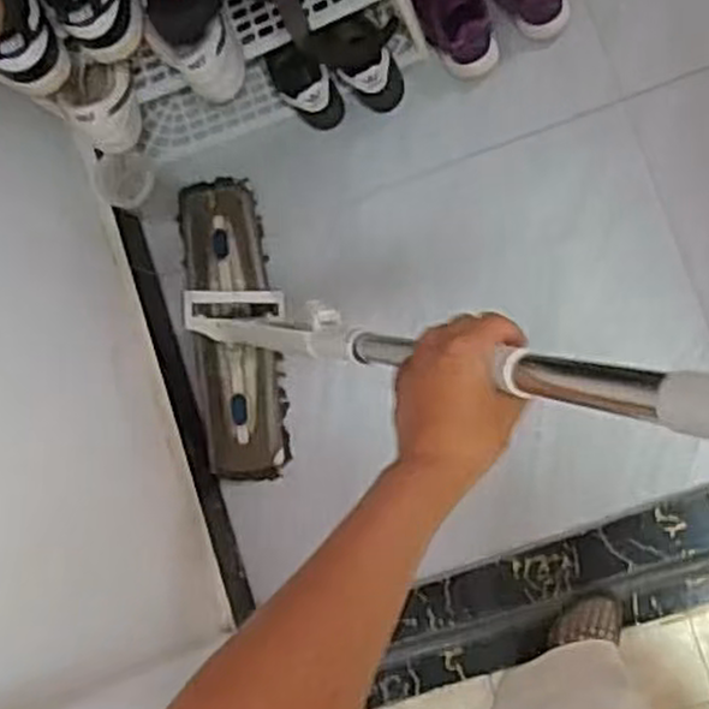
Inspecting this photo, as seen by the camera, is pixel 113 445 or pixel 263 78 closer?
pixel 113 445

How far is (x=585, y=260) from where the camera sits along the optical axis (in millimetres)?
1381

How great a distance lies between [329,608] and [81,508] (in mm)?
927

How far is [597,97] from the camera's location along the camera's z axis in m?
1.40

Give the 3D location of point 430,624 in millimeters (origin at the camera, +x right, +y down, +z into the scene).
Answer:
(115, 405, 1338)

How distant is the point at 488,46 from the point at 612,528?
2.498ft

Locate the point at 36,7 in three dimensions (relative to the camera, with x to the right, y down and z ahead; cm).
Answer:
(-35.0, -38.7, 110.0)

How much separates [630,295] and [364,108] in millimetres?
509

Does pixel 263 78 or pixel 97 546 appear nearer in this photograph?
pixel 97 546

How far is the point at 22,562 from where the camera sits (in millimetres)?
1202

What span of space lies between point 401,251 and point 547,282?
23.5 cm

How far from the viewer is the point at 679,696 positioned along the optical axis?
1227mm

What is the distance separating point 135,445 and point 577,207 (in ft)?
2.46

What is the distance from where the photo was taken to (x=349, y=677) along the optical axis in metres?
0.42

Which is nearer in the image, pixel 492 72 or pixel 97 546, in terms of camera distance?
pixel 97 546

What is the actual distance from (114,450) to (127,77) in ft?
1.67

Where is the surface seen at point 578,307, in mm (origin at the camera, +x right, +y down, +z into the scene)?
(351, -74, 1387)

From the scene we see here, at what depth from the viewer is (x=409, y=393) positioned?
57.6 cm

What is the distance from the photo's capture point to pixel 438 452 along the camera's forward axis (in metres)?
0.51

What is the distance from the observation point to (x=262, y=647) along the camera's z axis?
0.41 meters

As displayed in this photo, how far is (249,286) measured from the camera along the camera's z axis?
58.95 inches
